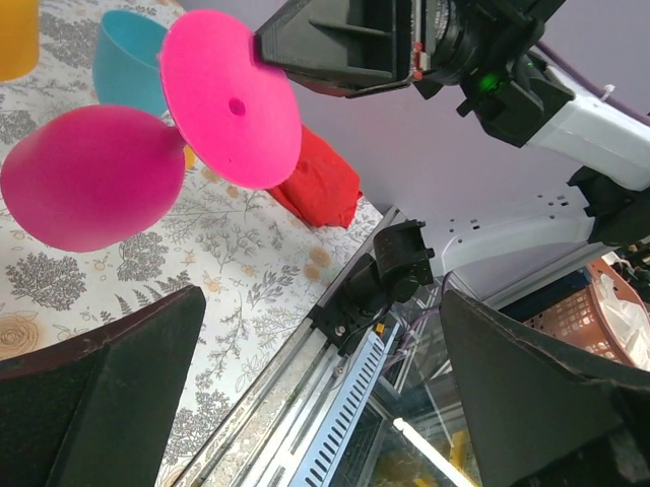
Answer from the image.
Relative to the camera, pixel 215,210 sits at a depth of 21.1 inches.
Checking pixel 630,169 against pixel 127,369, the farther from the camera turns out to be pixel 630,169.
Pixel 147,92 has a depth from the camera of 14.8 inches.
From the viewpoint of this photo, pixel 44,300 is 13.7 inches away.
The z-distance from the camera to pixel 394,117 is 30.4 inches.
